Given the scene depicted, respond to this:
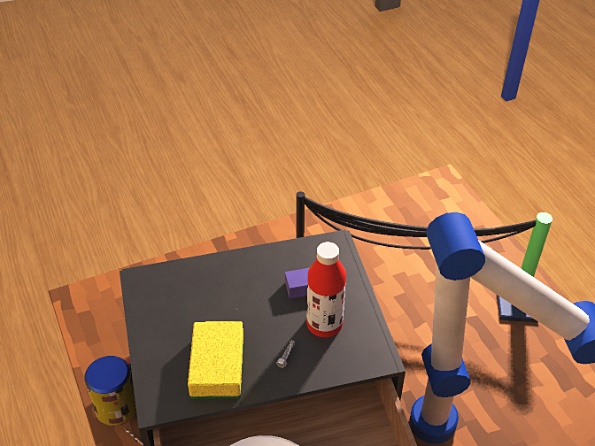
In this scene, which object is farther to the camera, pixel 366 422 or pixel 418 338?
pixel 418 338

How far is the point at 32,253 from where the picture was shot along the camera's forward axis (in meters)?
2.508

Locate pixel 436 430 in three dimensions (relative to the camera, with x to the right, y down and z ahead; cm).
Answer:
(23.3, 34.9, 135.1)

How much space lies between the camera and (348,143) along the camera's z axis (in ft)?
9.447

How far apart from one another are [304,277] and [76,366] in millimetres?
515

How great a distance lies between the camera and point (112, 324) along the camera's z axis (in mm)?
1549

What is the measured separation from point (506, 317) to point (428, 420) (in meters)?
0.305

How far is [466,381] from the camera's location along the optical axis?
125.2 centimetres

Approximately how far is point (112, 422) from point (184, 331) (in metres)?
0.304

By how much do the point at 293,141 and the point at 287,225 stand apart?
46.93 inches

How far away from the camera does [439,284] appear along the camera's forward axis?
1104 mm

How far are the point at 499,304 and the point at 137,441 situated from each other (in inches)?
28.47

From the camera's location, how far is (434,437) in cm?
135.3

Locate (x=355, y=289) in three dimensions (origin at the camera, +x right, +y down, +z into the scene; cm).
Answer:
(9.0, 10.3, 124.7)

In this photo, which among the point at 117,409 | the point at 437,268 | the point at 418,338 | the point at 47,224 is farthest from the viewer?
the point at 47,224

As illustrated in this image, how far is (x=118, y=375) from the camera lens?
1.338 m

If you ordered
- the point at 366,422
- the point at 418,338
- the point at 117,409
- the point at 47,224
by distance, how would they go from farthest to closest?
the point at 47,224 → the point at 418,338 → the point at 117,409 → the point at 366,422

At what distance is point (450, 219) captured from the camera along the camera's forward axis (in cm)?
105.9

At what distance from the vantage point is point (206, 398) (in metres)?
1.109

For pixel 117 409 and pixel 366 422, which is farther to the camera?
pixel 117 409

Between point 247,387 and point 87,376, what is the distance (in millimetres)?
350

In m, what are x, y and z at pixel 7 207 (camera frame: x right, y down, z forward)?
(-0.943, -0.050, 2.649)

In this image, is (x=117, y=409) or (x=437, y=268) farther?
(x=117, y=409)
